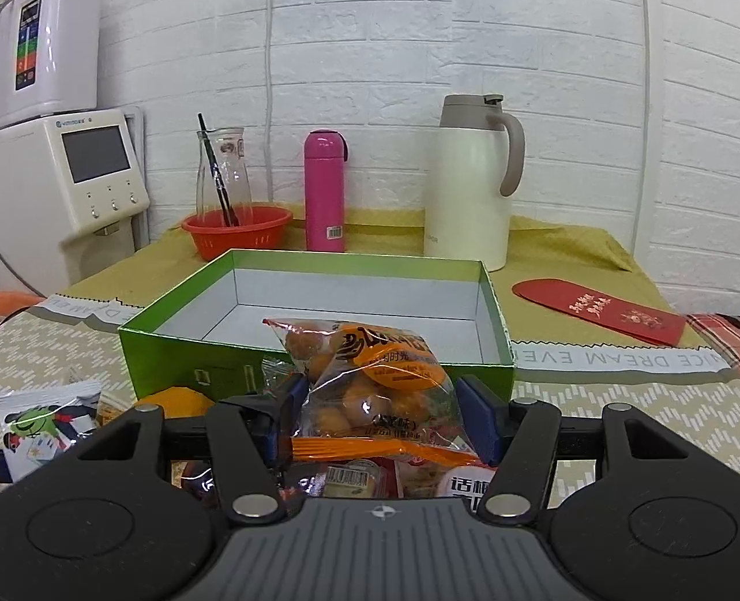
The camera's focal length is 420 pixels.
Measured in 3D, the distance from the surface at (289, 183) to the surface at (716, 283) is 85.1 cm.
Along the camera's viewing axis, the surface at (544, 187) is 66.3 cm out.
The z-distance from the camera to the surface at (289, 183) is 74.5 cm.
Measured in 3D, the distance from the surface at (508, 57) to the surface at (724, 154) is 45.0 cm.
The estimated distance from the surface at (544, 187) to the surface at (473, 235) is 18.4 cm.
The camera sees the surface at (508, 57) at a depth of 59.3 cm.
